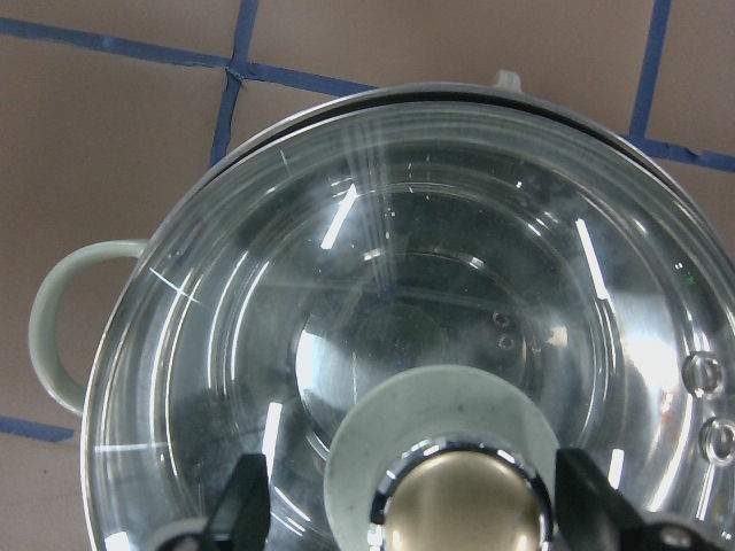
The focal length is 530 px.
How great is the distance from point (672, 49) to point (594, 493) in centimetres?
29.6

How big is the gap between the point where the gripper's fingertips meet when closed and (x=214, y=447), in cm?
7.7

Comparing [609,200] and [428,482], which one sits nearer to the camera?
[428,482]

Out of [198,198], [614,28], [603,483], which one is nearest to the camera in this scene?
[603,483]

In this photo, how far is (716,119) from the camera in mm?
317

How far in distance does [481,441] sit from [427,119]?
109 mm

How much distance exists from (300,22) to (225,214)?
180 millimetres

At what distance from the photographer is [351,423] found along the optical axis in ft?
0.506

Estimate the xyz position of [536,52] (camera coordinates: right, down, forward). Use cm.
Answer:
(9.9, -13.2, 31.6)

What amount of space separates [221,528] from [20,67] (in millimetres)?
324

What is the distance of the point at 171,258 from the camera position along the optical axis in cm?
18.7

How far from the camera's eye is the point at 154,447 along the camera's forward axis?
194 millimetres

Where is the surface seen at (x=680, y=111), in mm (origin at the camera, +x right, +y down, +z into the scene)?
(185, -98, 317)

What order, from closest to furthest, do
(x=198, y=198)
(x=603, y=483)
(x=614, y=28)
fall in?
1. (x=603, y=483)
2. (x=198, y=198)
3. (x=614, y=28)

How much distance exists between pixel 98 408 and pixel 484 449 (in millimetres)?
133

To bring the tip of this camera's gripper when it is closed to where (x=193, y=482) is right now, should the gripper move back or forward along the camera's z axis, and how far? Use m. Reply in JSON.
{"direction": "forward", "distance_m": 0.039}

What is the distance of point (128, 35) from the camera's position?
315 millimetres

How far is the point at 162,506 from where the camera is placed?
7.57 inches

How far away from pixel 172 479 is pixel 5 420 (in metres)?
0.200

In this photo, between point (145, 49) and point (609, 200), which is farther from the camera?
point (145, 49)

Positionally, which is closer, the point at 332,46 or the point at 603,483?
the point at 603,483

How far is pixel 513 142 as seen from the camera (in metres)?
0.186

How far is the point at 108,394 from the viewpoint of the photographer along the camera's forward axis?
0.606ft

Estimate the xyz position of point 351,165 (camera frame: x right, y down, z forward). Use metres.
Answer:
(-0.006, -0.040, 0.193)

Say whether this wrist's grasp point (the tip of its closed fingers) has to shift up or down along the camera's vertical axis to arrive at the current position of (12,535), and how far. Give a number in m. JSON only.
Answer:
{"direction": "down", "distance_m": 0.104}

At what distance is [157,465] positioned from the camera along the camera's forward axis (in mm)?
194

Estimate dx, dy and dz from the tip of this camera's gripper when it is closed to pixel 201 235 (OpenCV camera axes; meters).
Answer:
(-0.071, -0.072, 0.028)
